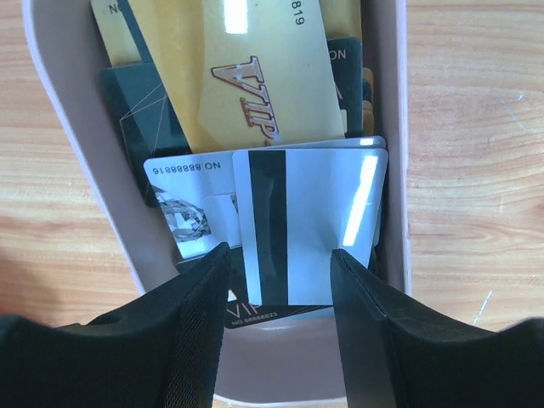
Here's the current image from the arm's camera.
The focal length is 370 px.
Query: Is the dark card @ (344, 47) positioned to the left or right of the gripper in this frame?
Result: right
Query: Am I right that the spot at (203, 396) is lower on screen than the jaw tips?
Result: yes
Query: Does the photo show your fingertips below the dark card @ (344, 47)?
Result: yes
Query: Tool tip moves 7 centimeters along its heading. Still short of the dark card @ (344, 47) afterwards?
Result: no
